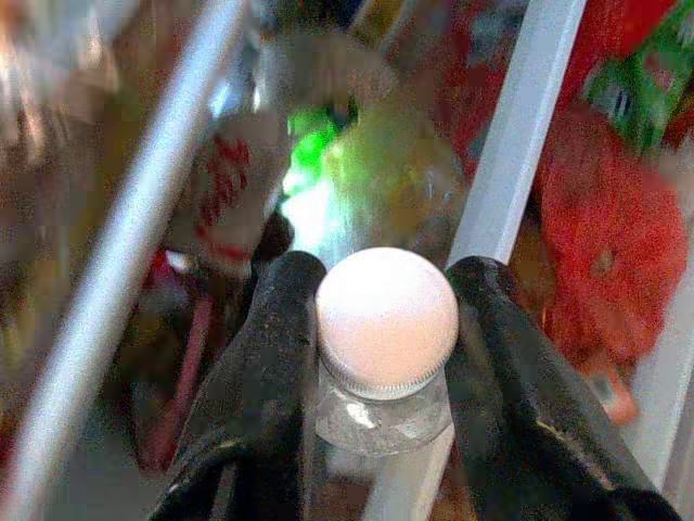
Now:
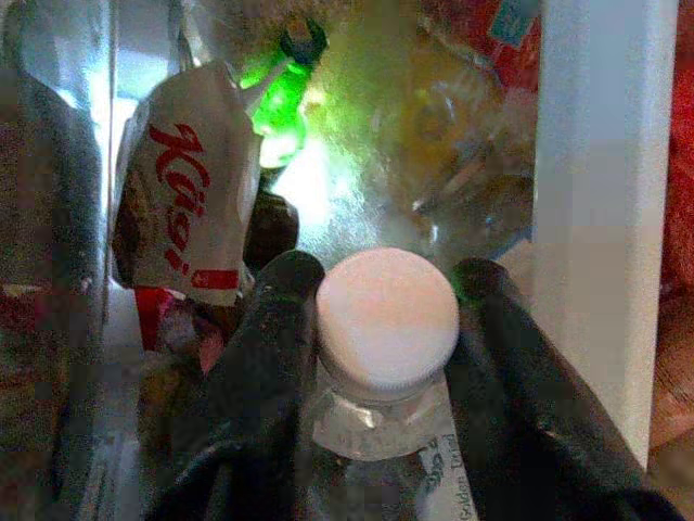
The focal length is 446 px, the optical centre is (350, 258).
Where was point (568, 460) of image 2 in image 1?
on the gripper
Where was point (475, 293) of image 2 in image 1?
on the gripper
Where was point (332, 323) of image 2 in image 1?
moved
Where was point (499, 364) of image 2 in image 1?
on the gripper
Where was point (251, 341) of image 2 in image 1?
on the gripper
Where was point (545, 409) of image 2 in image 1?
on the gripper
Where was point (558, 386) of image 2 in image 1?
on the gripper
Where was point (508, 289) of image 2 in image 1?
on the gripper
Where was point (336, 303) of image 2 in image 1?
moved
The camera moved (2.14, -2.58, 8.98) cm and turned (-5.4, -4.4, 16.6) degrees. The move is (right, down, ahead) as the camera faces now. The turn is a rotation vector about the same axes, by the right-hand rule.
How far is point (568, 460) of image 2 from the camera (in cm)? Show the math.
Match in image 1: it moves with the camera, so can't triangulate
Depth ≈ 5.5 cm
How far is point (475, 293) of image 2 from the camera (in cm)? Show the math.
Match in image 1: it moves with the camera, so can't triangulate
Depth ≈ 8.4 cm
